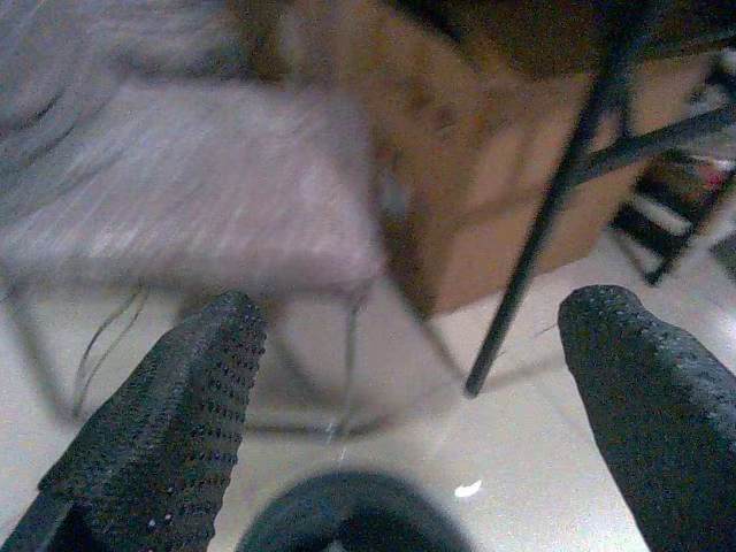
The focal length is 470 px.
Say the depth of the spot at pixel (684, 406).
64 millimetres

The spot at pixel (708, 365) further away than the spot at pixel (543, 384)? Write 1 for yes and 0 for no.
0

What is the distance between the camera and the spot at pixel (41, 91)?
531 millimetres

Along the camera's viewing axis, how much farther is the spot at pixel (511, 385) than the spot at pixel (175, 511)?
827 millimetres

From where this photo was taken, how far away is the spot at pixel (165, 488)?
62 millimetres

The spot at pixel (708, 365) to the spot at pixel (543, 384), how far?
900 millimetres

